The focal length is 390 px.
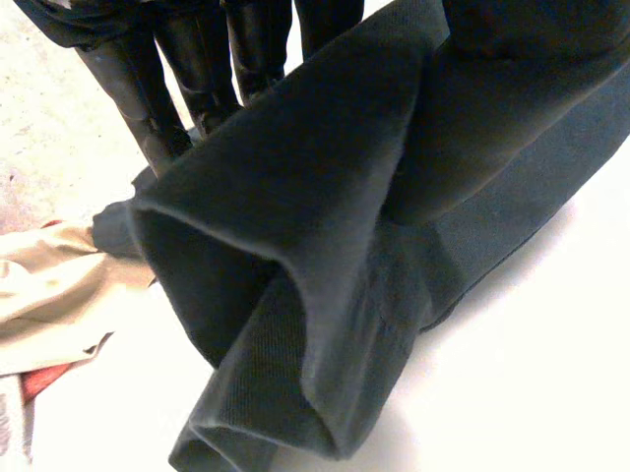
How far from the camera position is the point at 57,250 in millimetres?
342

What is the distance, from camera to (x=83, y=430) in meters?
0.23

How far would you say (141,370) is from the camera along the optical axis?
249 millimetres

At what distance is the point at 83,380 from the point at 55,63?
48.6 cm

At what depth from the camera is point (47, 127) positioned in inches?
21.64

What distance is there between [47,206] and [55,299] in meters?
0.37

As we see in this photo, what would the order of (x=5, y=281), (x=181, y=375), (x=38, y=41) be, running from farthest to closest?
1. (x=38, y=41)
2. (x=5, y=281)
3. (x=181, y=375)

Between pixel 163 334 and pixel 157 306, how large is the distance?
0.04 meters

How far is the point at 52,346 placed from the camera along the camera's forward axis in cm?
26.8

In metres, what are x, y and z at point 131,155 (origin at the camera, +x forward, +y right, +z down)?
(0.624, -0.300, -0.136)

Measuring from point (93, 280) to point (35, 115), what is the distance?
0.38 m

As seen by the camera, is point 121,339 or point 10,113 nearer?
point 121,339

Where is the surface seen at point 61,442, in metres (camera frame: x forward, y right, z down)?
(0.227, -0.151, 0.120)

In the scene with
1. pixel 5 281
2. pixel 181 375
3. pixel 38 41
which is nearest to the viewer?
pixel 181 375

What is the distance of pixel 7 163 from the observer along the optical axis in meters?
0.53

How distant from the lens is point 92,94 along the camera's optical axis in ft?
1.88

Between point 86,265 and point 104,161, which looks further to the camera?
point 104,161

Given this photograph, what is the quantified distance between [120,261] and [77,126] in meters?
0.38

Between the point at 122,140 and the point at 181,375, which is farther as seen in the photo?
the point at 122,140

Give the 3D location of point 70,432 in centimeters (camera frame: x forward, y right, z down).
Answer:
(23.1, -14.8, 11.7)

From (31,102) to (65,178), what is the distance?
110 mm

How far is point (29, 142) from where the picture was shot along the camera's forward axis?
0.54 m

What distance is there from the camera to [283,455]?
0.584 ft
